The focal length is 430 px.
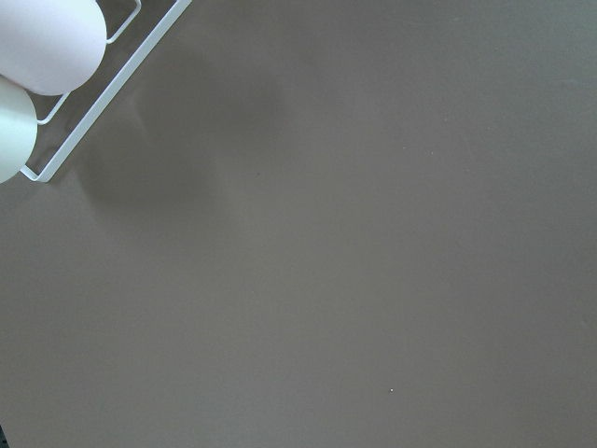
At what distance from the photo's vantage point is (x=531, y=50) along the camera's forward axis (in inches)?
13.38

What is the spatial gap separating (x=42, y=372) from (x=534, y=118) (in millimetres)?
458

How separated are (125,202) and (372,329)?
0.755 feet

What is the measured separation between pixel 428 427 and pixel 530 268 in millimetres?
150

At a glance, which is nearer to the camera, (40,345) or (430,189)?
(430,189)

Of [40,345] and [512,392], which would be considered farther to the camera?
[40,345]

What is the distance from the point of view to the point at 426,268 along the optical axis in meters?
0.347

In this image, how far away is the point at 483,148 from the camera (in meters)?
0.343

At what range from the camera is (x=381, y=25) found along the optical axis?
0.348 meters

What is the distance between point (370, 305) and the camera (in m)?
0.350

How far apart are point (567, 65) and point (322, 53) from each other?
192 mm

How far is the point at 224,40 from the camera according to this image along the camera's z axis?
35.7 centimetres

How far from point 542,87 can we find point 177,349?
361 mm

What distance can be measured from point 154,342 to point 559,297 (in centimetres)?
32.8

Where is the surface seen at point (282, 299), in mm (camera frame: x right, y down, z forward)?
(-14, 59, 355)

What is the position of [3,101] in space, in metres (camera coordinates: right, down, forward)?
(-0.184, -0.078, 0.269)

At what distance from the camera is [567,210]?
0.338 m

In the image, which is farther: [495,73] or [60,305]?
[60,305]

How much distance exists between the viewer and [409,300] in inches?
13.69

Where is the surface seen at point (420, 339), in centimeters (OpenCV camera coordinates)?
(9.7, 9.0, 34.7)

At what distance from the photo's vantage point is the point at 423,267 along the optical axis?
34.7 cm
